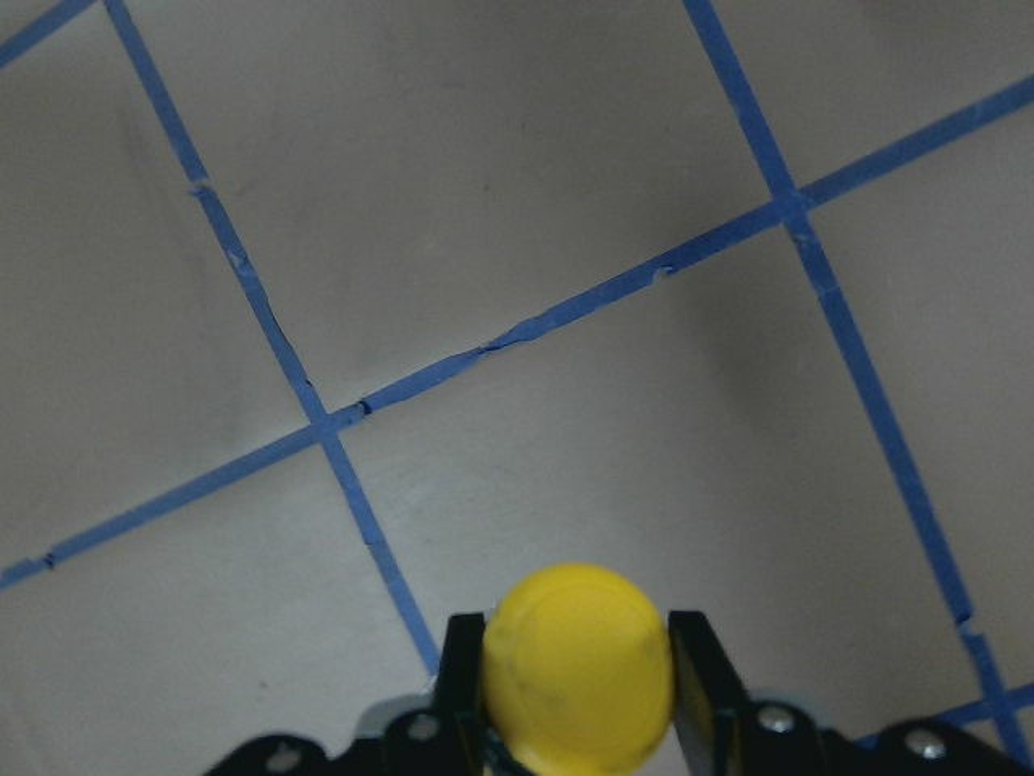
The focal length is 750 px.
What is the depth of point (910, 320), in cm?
32.3
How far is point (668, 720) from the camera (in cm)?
14.1
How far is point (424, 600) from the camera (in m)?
0.38
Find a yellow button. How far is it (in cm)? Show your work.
Location: (579, 686)
Endpoints: (483, 670), (671, 670)
Apparent size = 671 - 483 = 188 px
Actual size ≈ 3.6 cm
Depth = focal length · actual size / apparent size = 750 · 3.6 / 188 = 14.4 cm
